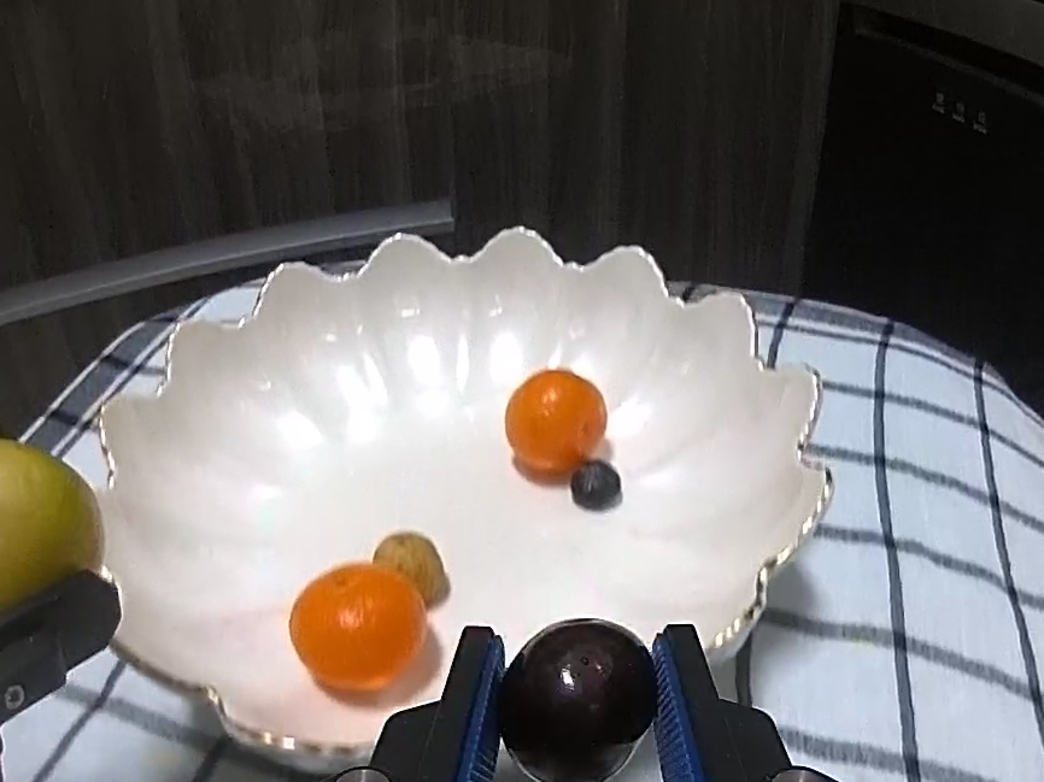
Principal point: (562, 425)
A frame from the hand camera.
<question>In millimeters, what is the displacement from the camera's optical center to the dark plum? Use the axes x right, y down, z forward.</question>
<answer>[0, 39, 105]</answer>
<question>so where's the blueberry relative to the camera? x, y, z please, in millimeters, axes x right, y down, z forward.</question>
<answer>[8, 16, 309]</answer>
